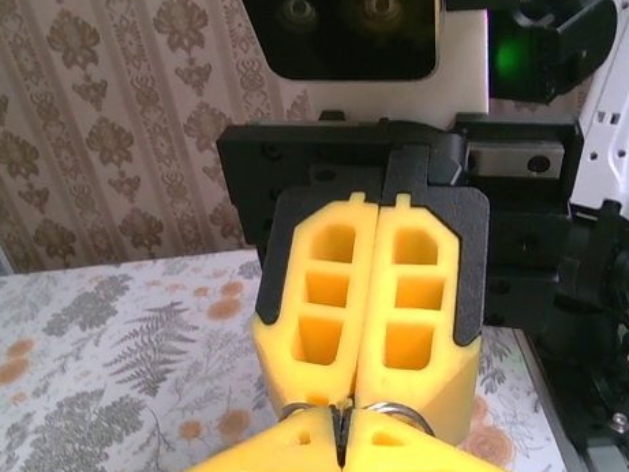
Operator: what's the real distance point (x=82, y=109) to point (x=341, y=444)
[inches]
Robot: Around 29.0 inches.
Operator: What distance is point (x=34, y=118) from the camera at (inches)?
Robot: Around 28.5 inches.
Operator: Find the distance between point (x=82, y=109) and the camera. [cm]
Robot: Around 71.3 centimetres.
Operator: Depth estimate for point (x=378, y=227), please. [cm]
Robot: Around 12.6 centimetres.
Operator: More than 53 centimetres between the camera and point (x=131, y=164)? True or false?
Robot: True.
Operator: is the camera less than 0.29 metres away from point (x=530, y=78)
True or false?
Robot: True.
